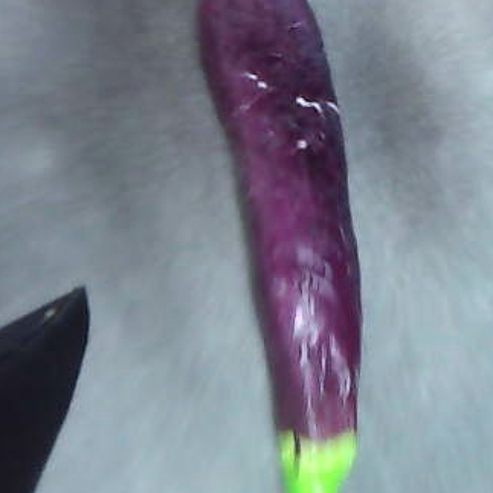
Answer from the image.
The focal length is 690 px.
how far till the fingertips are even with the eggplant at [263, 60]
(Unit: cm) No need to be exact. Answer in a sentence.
It's 10 cm.

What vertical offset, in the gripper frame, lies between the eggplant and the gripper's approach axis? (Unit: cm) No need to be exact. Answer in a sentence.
You need 3 cm up.

